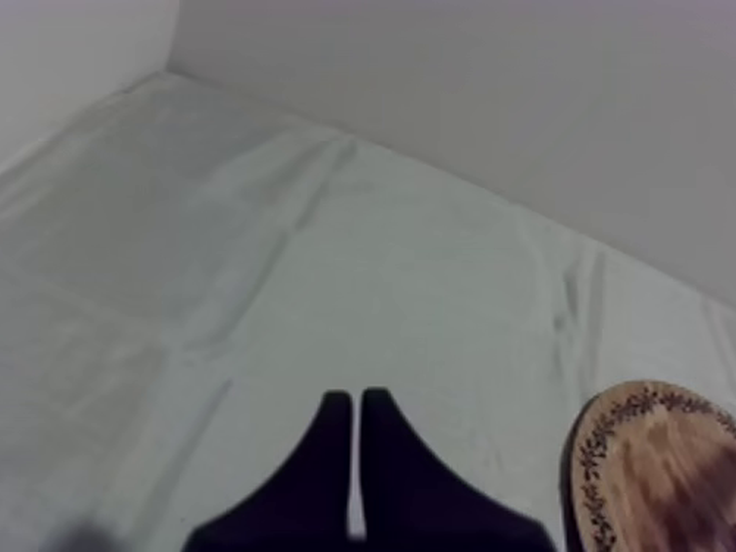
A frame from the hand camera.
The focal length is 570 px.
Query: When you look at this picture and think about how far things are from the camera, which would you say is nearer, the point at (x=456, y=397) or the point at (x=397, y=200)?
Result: the point at (x=456, y=397)
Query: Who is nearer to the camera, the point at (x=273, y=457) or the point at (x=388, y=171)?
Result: the point at (x=273, y=457)
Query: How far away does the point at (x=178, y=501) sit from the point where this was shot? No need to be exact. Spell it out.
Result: twenty-seven centimetres
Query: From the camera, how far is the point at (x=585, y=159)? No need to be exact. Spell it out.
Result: fifty-eight centimetres
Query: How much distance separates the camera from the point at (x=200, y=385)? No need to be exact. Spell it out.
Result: thirty-three centimetres
